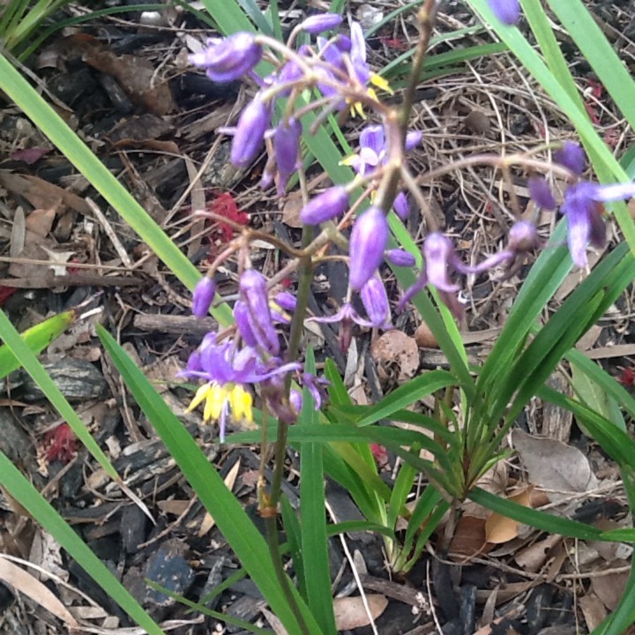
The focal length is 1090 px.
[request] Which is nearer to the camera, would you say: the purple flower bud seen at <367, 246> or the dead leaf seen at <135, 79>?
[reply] purple flower bud
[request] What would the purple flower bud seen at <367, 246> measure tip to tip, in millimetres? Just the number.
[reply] 16
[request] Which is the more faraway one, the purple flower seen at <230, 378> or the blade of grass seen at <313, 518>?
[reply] blade of grass
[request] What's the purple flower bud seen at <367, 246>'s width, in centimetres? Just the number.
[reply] 0.6
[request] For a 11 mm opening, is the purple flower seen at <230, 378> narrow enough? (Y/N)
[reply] N.
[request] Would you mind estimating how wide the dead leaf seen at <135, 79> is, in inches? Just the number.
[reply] 0.7
